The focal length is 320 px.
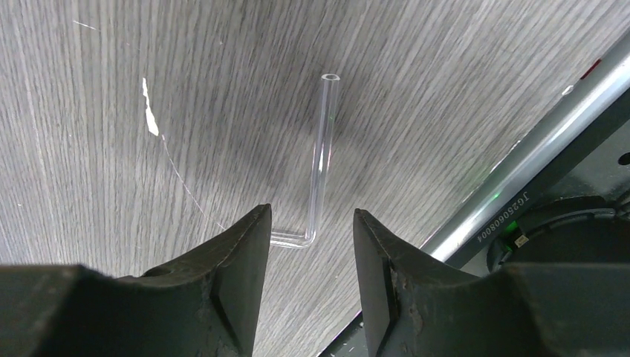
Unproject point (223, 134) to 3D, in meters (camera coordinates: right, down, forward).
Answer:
(-0.042, -0.020, 0.144)

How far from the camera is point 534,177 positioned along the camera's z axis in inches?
5.71

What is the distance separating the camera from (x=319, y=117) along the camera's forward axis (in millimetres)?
135

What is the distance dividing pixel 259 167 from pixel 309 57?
5.7 cm

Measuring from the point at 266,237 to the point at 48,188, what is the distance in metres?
0.129

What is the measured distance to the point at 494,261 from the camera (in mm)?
161

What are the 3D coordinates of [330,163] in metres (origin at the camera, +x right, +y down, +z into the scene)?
(0.006, -0.007, 0.149)

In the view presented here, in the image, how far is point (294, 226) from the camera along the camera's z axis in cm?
17.5

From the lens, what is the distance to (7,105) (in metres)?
0.144

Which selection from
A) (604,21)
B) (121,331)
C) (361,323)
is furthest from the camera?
(361,323)

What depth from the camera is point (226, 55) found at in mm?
123

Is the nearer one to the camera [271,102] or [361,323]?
[271,102]

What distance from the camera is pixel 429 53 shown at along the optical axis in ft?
0.382

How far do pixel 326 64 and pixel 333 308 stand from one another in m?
0.163

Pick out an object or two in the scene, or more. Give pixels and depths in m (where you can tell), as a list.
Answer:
- metal edge rail [535,149]: 0.136 m
- L-shaped clear glass tube [322,149]

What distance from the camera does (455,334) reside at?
0.163ft

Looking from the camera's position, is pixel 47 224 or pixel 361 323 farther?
pixel 361 323

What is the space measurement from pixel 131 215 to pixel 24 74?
0.266ft
